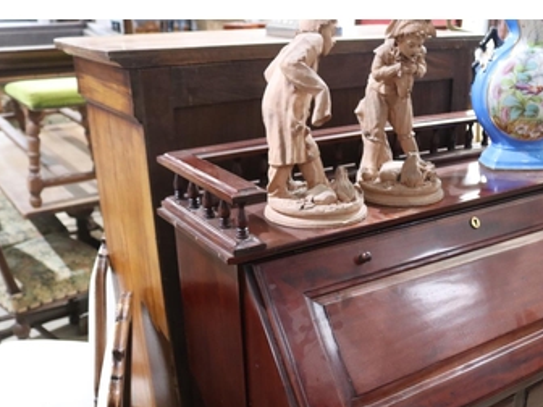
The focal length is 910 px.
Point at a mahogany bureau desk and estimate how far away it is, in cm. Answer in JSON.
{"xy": [406, 360], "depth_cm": 182.7}
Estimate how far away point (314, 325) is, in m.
1.741
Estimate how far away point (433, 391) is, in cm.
183.4
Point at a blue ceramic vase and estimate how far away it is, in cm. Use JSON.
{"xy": [524, 96], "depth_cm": 209.9}
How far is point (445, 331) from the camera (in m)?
1.902
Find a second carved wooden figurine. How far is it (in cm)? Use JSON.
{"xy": [298, 138], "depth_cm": 175.3}
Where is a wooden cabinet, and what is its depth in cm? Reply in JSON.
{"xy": [139, 244], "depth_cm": 215.5}
